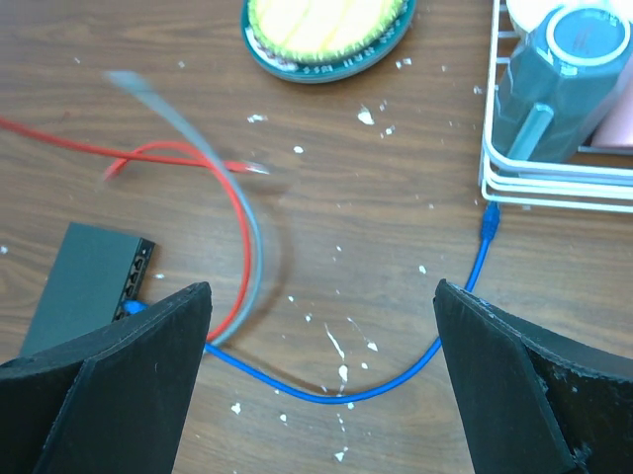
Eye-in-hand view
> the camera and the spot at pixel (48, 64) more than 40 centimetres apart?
Yes.
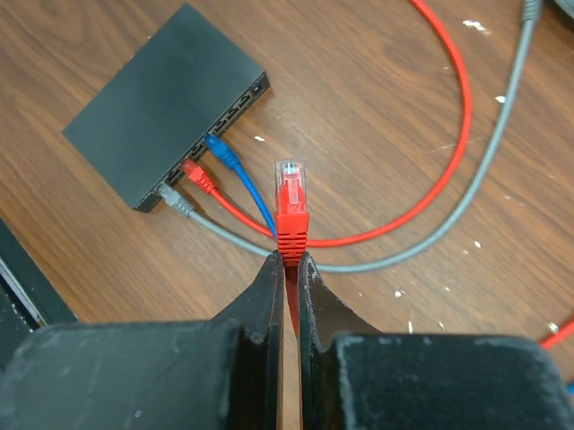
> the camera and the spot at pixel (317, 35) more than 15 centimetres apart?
Yes.
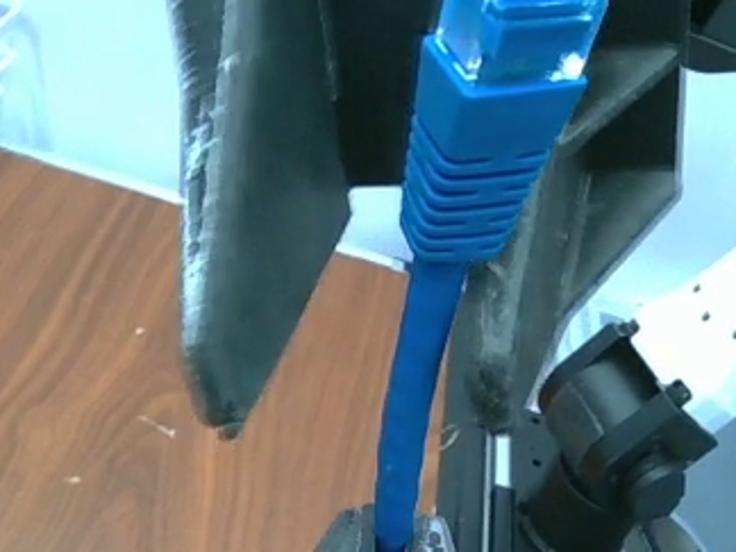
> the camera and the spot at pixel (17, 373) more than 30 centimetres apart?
Yes.
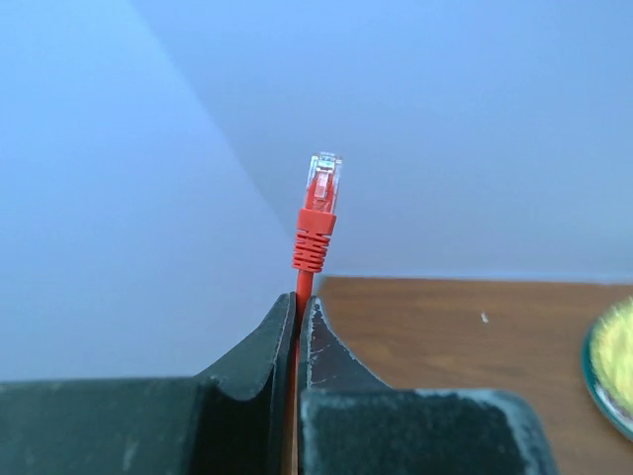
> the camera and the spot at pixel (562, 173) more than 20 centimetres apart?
Yes.
